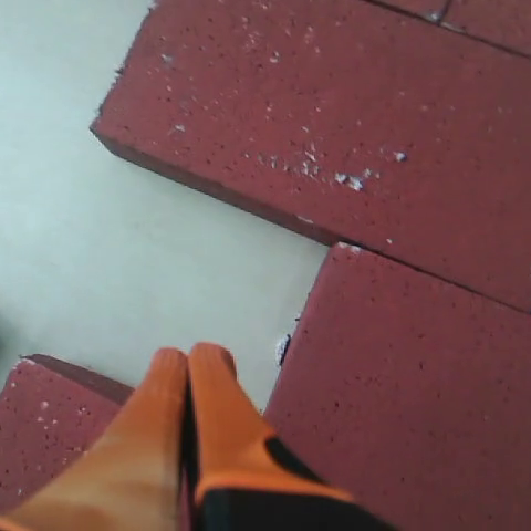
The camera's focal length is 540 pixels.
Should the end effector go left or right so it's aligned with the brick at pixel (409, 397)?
right
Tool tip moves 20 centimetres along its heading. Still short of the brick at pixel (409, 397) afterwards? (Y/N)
N
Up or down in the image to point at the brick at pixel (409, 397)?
down
